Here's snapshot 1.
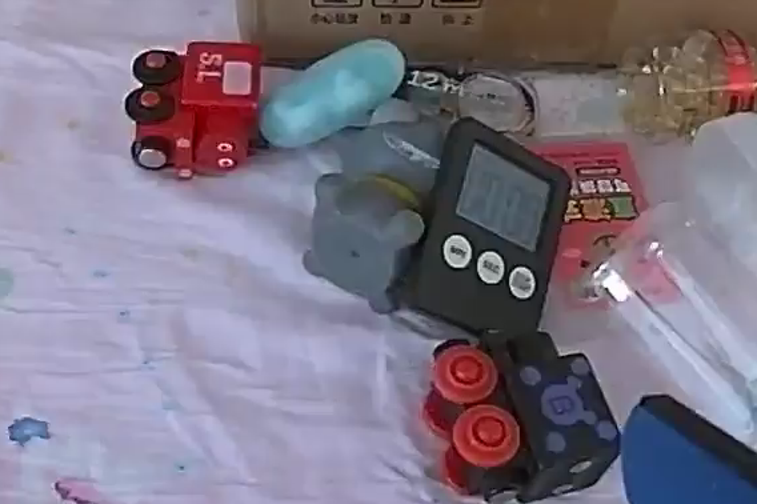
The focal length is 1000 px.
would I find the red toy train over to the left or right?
left
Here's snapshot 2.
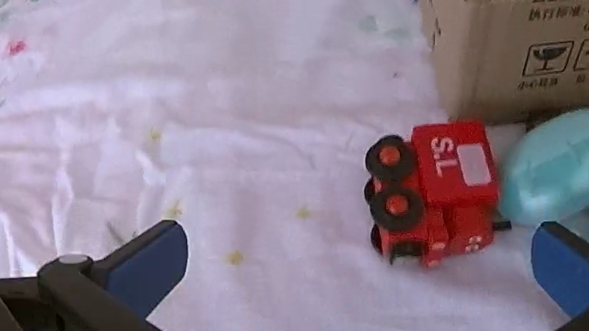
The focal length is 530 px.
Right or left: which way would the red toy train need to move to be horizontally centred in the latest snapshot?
left
